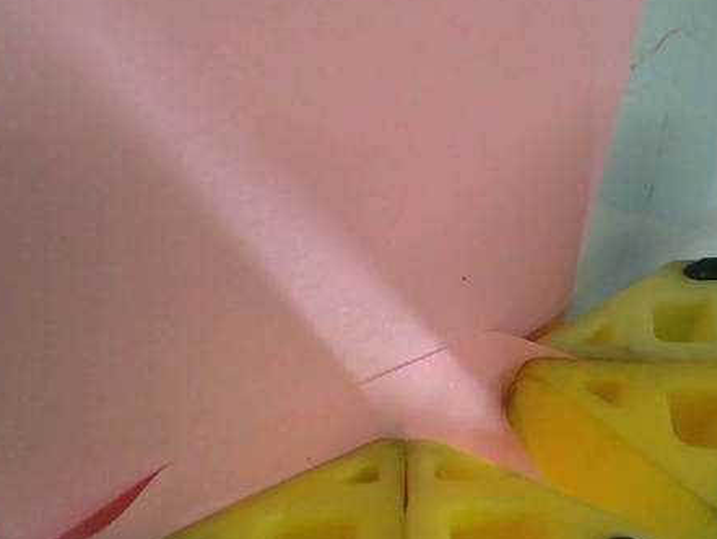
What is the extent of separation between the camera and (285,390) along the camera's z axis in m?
0.075

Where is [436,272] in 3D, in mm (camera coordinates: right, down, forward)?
(11, 0, 89)

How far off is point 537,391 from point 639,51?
64 millimetres

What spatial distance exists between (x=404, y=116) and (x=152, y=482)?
0.047 metres

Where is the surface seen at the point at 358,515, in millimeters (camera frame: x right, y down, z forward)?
(0, 27, 72)

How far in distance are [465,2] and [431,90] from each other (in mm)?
11

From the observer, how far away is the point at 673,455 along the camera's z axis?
0.087 metres

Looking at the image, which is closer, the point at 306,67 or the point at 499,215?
the point at 306,67

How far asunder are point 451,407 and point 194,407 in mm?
50

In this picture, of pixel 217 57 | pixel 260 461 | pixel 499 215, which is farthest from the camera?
pixel 499 215

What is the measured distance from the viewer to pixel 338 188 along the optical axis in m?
0.070

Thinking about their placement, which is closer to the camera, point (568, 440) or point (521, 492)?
point (521, 492)

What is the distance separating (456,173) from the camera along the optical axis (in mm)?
84

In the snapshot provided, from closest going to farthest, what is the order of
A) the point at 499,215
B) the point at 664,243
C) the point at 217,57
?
the point at 217,57
the point at 499,215
the point at 664,243

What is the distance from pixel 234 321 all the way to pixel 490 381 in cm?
5.7

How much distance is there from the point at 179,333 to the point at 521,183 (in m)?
0.058

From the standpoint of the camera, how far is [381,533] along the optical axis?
67mm

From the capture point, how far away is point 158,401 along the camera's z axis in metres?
0.063

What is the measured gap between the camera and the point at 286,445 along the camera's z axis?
0.078 meters

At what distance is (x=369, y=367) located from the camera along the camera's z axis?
3.35 inches

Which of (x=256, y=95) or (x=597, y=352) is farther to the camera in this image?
(x=597, y=352)

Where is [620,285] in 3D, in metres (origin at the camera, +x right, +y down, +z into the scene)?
(0.060, 0.004, 0.144)

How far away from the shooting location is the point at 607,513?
69 mm
